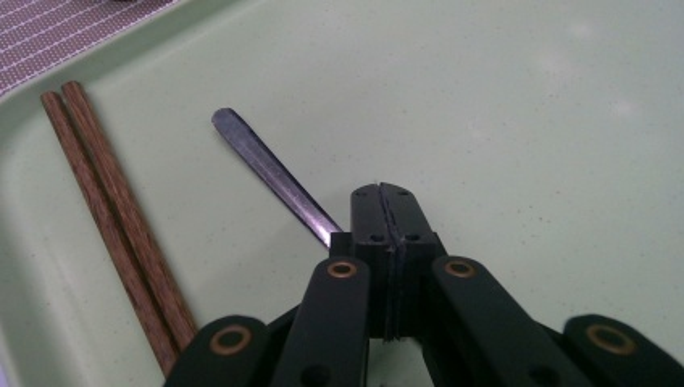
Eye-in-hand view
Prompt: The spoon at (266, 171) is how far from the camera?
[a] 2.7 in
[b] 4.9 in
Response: [b]

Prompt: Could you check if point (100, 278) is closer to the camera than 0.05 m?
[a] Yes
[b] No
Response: [b]

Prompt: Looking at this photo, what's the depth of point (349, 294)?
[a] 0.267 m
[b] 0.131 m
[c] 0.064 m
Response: [c]

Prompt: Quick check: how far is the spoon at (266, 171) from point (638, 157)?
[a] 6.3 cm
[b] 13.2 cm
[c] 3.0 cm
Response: [b]

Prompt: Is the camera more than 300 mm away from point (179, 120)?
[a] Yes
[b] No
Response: [b]

